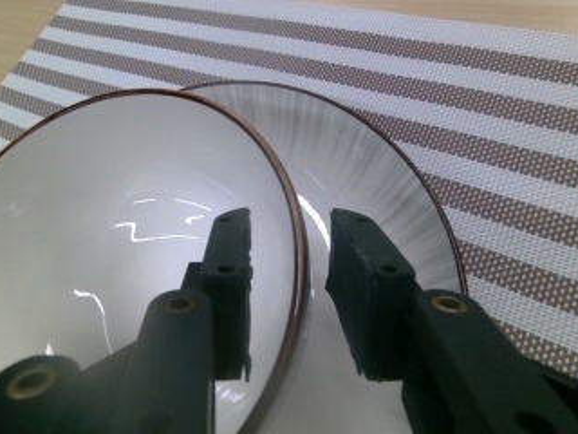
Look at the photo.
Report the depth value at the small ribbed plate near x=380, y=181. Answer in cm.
About 14.0 centimeters.

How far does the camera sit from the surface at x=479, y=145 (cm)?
About 16.5 centimeters.

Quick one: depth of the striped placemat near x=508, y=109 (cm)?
About 16.8 centimeters.

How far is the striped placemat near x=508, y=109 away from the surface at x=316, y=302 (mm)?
About 112 millimeters.

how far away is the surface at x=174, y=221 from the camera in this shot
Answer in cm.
About 17.7 centimeters.

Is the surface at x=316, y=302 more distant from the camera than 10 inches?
No.

